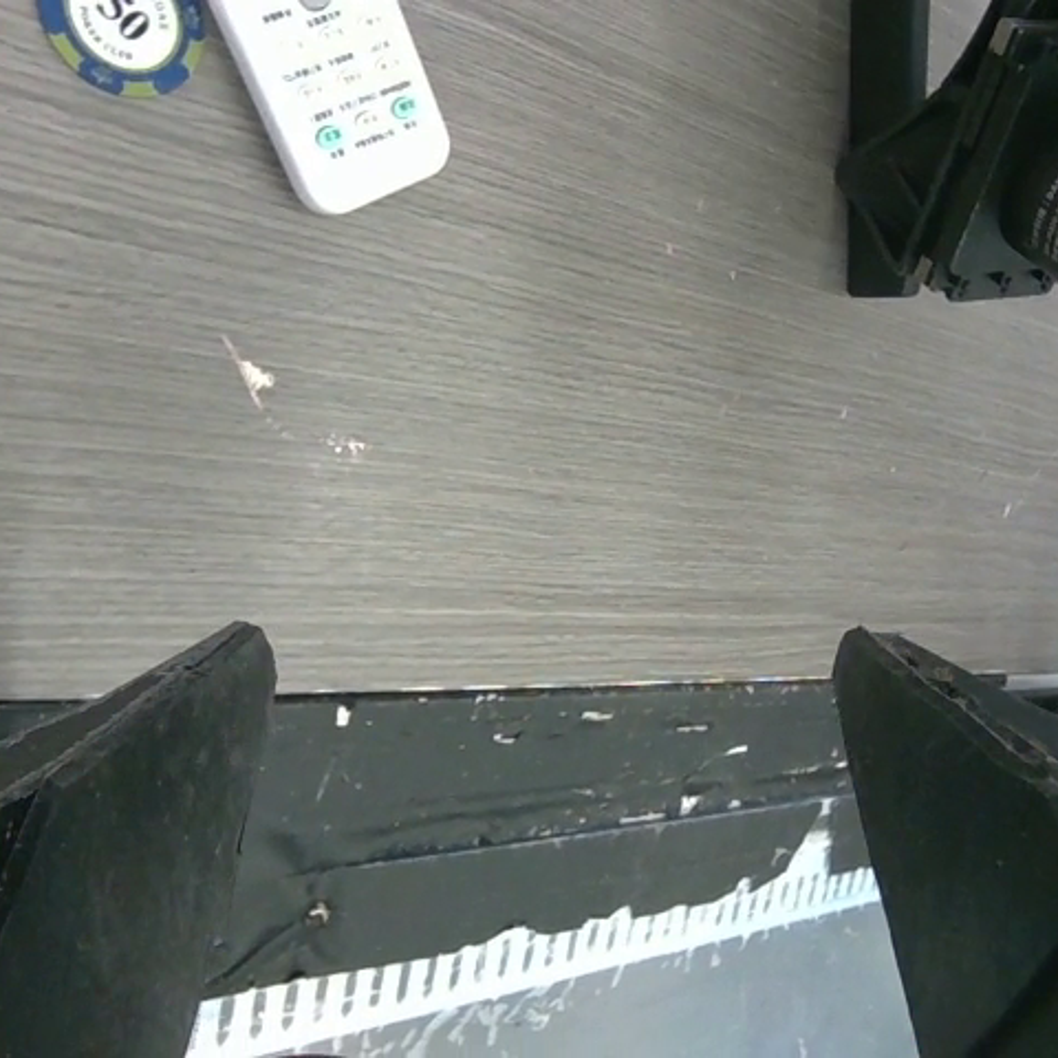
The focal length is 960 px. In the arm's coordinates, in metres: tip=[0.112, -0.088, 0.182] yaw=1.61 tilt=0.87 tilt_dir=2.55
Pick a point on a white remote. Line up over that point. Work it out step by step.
White remote: pixel (325, 54)
Going straight down, the gripper lands at: (242, 495)
Gap right in the image ~ 0.024 m
Gap up in the image ~ 0.123 m
Image right, in the arm's axes = (cos(yaw), sin(yaw)) = (cos(1.61), sin(1.61)) = (-0.039, 0.999)
Image up, in the arm's axes = (-sin(yaw), cos(yaw)) = (-0.999, -0.039)
Move = gap right * image right + gap up * image up = 0.024 * (-0.039, 0.999) + 0.123 * (-0.999, -0.039) = (-0.124, 0.019) m
Goal = tip + move = (0.112, -0.088) + (-0.124, 0.019) = (-0.012, -0.069) m
Length of the move = sqrt((-0.124)**2 + 0.019**2) = 0.125 m
Already lined up (within 0.02 m)? 0.125 >= 0.02, so no
